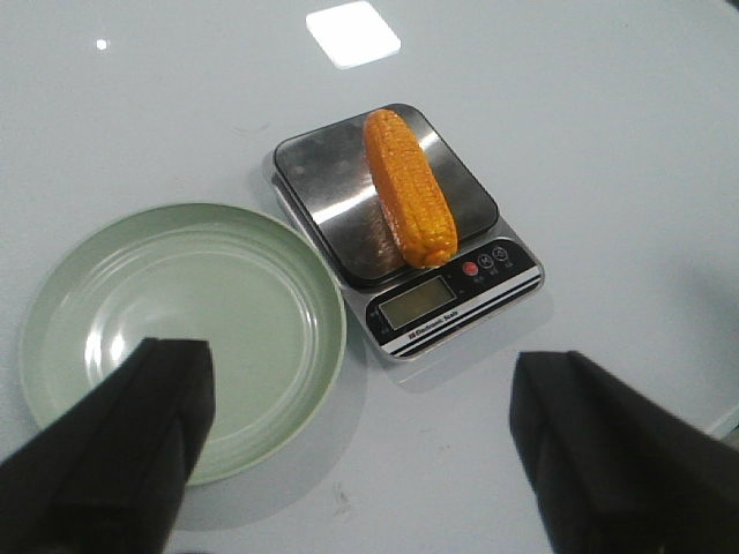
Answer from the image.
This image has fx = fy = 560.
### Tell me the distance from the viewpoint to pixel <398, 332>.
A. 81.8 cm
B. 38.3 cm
B.

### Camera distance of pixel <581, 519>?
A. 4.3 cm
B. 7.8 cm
B.

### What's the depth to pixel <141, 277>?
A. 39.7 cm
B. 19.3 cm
A.

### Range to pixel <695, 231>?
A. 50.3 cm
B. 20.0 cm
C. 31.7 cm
A.

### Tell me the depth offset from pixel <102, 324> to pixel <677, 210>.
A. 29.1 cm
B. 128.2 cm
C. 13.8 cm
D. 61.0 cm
C.

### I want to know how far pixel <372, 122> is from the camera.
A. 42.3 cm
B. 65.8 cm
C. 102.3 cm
A.

